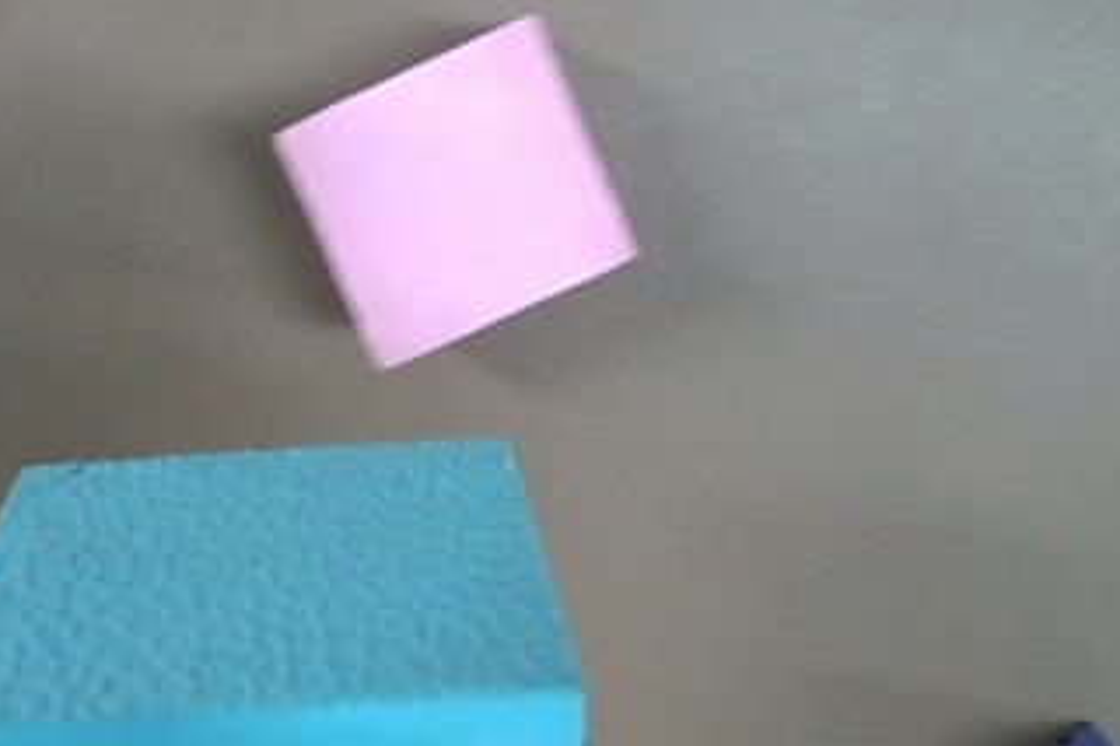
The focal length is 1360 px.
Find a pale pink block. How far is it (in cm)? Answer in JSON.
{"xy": [453, 190], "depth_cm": 30.3}
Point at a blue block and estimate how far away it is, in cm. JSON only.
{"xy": [229, 744], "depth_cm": 10.8}
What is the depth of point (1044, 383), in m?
0.358
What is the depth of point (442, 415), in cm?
37.1
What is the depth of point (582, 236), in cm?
30.1
